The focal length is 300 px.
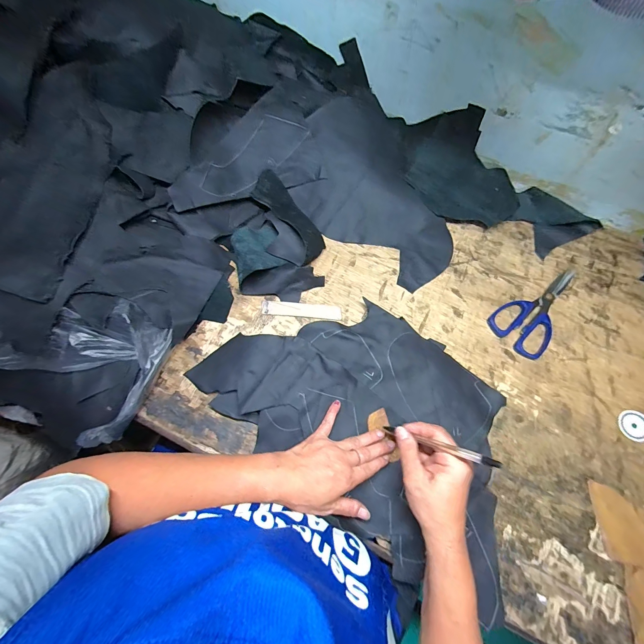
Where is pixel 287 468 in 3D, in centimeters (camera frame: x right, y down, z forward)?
(-3.8, 15.9, 32.7)

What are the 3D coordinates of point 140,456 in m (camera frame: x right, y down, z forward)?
(-0.187, 0.139, 0.312)

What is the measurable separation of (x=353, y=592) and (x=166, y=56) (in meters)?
0.67

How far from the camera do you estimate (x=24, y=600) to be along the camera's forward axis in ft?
0.58

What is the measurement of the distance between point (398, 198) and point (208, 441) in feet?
1.50

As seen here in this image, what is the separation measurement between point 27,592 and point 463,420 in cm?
43.1

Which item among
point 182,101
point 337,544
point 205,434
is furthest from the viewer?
point 182,101

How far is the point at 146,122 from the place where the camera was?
0.45 meters

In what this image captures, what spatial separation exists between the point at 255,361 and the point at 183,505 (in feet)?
0.58

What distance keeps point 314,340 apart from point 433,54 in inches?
18.09

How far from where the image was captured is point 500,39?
400 millimetres

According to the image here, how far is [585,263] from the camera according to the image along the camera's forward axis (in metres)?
0.50

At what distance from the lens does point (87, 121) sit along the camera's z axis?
0.42 meters

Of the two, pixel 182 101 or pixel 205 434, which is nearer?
pixel 205 434

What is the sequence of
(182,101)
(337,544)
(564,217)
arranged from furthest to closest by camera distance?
(564,217)
(182,101)
(337,544)

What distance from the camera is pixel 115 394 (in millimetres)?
402

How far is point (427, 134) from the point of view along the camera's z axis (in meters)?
0.54

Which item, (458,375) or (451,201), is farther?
(451,201)

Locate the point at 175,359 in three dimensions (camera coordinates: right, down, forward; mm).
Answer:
(-209, 54, 431)

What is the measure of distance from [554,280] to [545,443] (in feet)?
0.84

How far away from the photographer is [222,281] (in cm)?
47.3

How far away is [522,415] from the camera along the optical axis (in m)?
0.42

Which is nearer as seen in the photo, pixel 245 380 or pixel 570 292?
pixel 245 380
